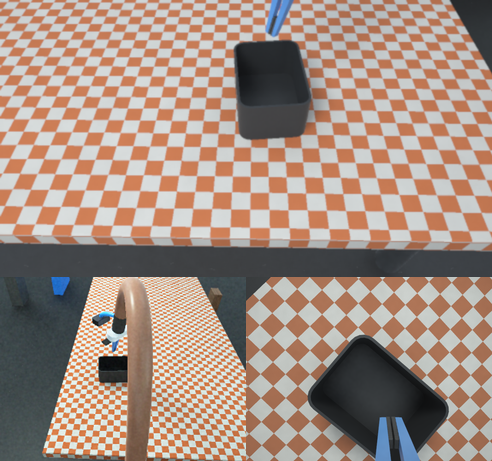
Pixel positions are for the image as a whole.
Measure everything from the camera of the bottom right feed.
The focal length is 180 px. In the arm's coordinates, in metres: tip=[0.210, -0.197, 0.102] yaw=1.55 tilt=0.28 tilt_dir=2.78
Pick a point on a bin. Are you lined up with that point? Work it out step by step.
Bin: pixel (376, 396)
Spot straight below the gripper: (374, 390)
Error right in the picture: about 0.002 m
Error up in the picture: about -0.008 m
Picture right, in the arm's axes = (cos(yaw), sin(yaw)) = (cos(1.55), sin(1.55)) = (0.021, 1.000)
Picture up, in the arm's axes = (-sin(yaw), cos(yaw)) = (-1.000, 0.021)
Move = error right * picture right + error up * picture up = 0.002 * (0.021, 1.000) + (-0.008) * (-1.000, 0.021) = (0.008, 0.002) m
Target = tip + move = (0.210, -0.197) + (0.008, 0.002) = (0.218, -0.195) m
Length of the move = sqrt(0.008^2 + 0.002^2) = 0.008 m
Lined up (within 0.02 m)? 0.008 < 0.02, so yes
